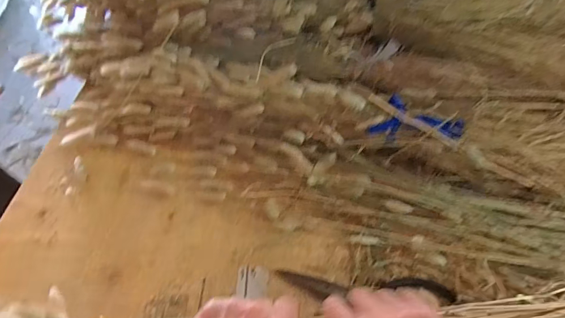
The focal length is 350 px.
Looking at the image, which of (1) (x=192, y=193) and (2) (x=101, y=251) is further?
(1) (x=192, y=193)

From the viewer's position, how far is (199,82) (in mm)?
537

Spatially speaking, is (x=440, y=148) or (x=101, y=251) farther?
(x=440, y=148)

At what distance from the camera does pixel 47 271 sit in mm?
428

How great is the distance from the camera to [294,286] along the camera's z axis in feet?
1.426

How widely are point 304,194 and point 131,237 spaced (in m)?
0.245

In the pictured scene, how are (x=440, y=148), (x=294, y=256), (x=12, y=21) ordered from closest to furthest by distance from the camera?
(x=294, y=256)
(x=440, y=148)
(x=12, y=21)

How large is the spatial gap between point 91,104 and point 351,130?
1.415 ft

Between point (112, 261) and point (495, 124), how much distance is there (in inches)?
21.59

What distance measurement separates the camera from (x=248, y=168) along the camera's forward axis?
1.739 ft

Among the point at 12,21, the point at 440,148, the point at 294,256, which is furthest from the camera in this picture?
the point at 12,21

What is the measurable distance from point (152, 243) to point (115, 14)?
0.486 m

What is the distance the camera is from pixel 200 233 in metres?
0.480

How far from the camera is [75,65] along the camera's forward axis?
668 millimetres

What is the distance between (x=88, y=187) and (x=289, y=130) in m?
0.311

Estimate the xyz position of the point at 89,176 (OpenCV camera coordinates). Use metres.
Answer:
(-0.290, 0.027, 0.529)

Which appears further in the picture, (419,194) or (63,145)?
(63,145)

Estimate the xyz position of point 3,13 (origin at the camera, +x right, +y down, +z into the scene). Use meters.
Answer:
(-1.436, -0.751, 1.807)

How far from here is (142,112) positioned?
55.7 centimetres

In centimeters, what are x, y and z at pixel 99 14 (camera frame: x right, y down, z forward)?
(-37.3, -29.5, 71.5)

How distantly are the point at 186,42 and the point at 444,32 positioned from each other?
41.0cm

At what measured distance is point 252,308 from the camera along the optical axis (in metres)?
0.315

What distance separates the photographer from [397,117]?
0.513 m
